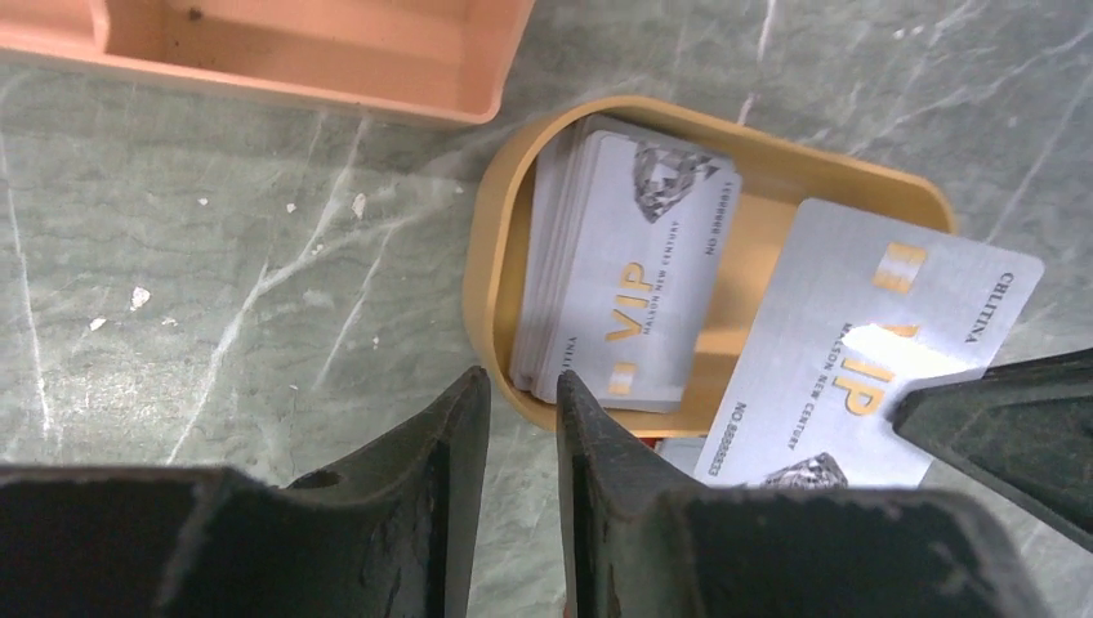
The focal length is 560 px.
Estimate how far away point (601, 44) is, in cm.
19.0
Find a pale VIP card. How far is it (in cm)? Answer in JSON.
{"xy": [665, 189], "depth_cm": 17.5}
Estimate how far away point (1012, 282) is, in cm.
12.5
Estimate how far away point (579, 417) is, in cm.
10.4
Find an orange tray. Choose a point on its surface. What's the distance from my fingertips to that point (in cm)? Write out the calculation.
Where the fingertips would meet: pixel (522, 377), depth ≈ 14.9 cm
Orange tray: pixel (407, 58), depth ≈ 16.7 cm
Ahead = object depth - fingertip depth = 16.7 - 14.9 = 1.8 cm
Right of the fingertips ≈ -3.5 cm
Down from the fingertips ≈ -9.4 cm
Distance = √(ahead² + right² + down²) = √(1.8² + (-3.5)² + (-9.4)²) = 10.2 cm
